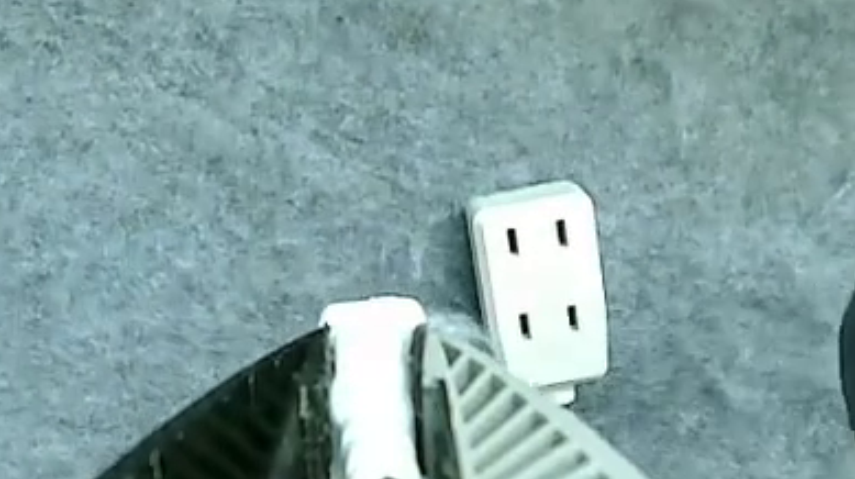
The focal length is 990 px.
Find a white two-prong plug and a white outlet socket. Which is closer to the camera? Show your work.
White two-prong plug: at (372, 429), depth ≈ 12.4 cm
White outlet socket: at (539, 280), depth ≈ 24.6 cm
Compare the depths: 12.4 < 24.6
Closer to the camera: white two-prong plug
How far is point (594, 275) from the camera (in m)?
0.25
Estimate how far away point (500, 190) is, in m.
0.26
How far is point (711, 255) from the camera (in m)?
0.26
